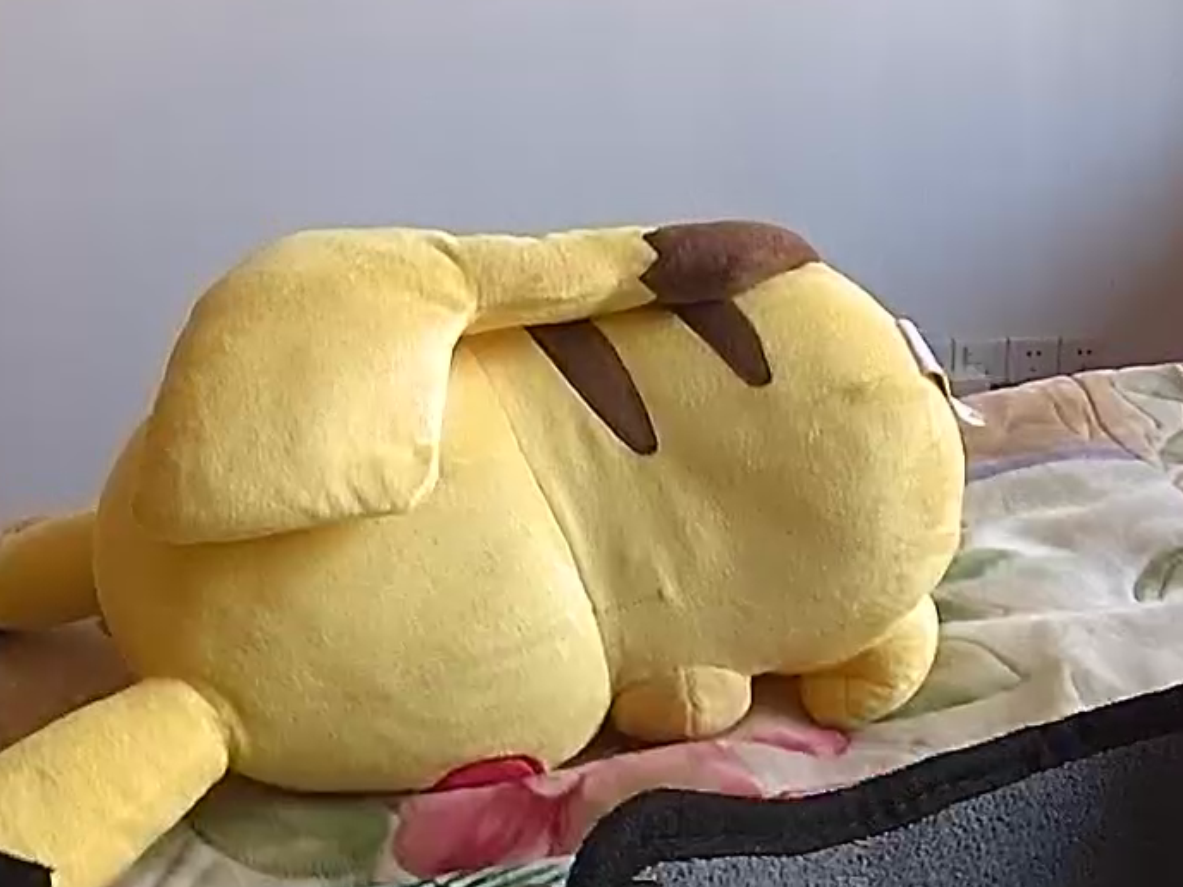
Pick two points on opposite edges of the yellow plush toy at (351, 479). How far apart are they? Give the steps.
Physical size ~ 22.2 cm
Opposite edges: (290, 239), (430, 784)
Size in pixels = sqrt((430 - 290)**2 + (784 - 239)**2) = 563 px
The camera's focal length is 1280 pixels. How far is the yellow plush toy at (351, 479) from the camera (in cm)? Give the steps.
Depth = focal length * physical size / size in pixels = 1280 * 22.2 / 563 = 50.5 cm
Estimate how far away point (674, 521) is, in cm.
51.6
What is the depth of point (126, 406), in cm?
142.6
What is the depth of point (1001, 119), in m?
1.48
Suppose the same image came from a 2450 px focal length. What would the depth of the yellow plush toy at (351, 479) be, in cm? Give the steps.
Depth = focal length * physical size / size in pixels = 2450 * 22.2 / 563 = 96.6 cm
